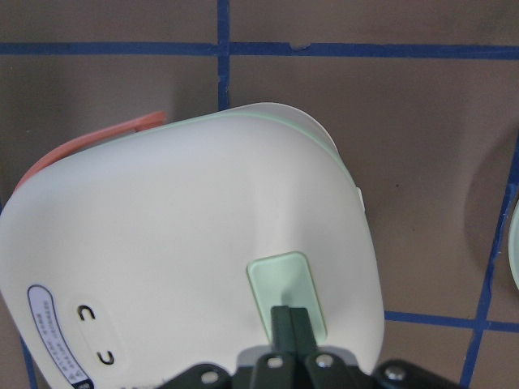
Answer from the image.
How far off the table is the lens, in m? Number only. 0.322
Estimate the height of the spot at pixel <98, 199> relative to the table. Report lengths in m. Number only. 0.183
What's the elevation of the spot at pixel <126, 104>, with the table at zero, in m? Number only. 0.000
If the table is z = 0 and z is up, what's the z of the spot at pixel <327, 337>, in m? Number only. 0.183
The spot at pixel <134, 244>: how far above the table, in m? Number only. 0.186
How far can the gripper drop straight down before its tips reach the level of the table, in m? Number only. 0.187
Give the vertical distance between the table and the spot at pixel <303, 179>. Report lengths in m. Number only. 0.174
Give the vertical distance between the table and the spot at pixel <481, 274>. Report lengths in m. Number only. 0.000
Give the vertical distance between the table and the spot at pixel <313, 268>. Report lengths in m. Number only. 0.182
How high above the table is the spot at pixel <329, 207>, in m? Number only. 0.174
